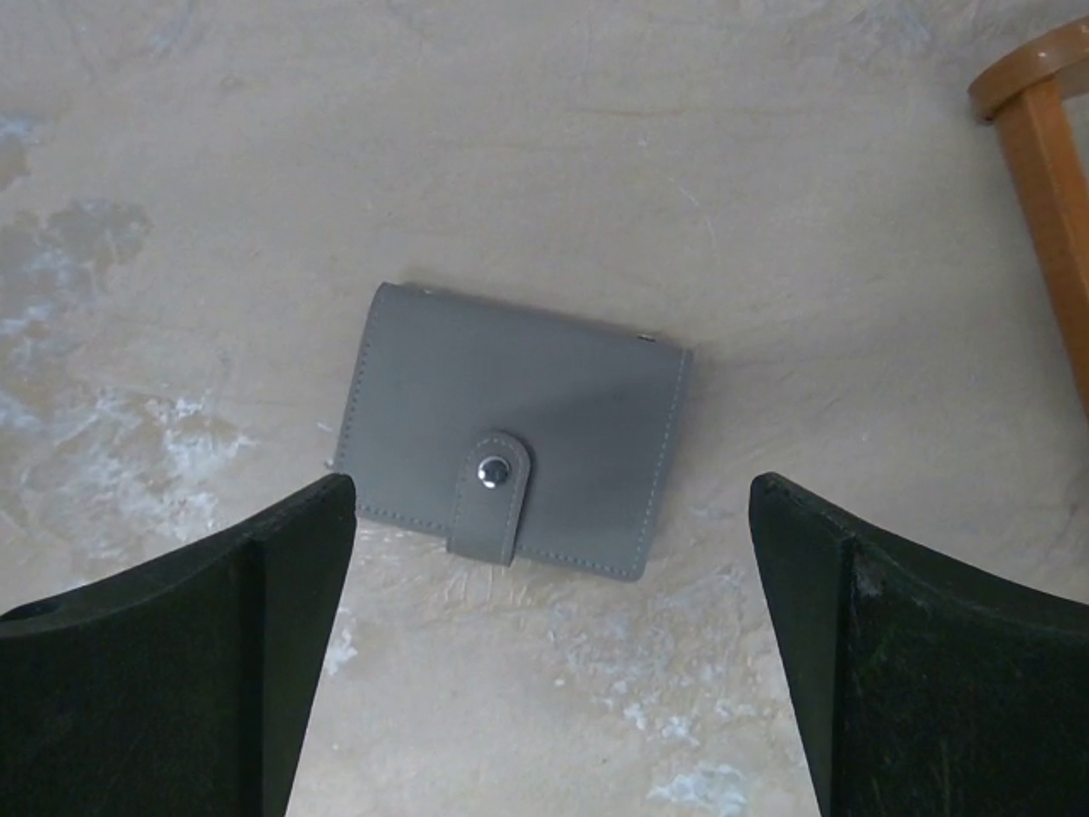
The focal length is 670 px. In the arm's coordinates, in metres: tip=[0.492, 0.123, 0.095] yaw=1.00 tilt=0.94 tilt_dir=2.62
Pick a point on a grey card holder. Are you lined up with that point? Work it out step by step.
Grey card holder: at (507, 433)
Spot straight below the gripper: (568, 476)
Gap right in the image ~ -0.019 m
Gap up in the image ~ 0.014 m
Image right, in the arm's axes = (cos(yaw), sin(yaw)) = (cos(1.00), sin(1.00)) = (0.540, 0.841)
Image up, in the arm's axes = (-sin(yaw), cos(yaw)) = (-0.841, 0.540)
Move = gap right * image right + gap up * image up = -0.019 * (0.540, 0.841) + 0.014 * (-0.841, 0.540) = (-0.022, -0.008) m
New position = tip + move = (0.492, 0.123) + (-0.022, -0.008) = (0.470, 0.115) m
Distance to move = sqrt((-0.022)**2 + (-0.008)**2) = 0.023 m
Lined up (within 0.02 m)? 0.023 >= 0.02, so no
